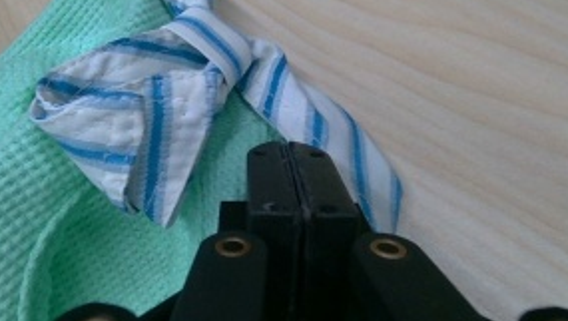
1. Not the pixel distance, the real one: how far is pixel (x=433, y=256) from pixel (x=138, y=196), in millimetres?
80 mm.
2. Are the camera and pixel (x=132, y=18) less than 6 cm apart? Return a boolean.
False
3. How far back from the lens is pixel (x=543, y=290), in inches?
4.7 in.
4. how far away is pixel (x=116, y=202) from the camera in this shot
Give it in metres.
0.090 m.
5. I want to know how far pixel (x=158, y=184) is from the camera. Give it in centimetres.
9.3 cm.
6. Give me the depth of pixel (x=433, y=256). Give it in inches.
4.8 in.
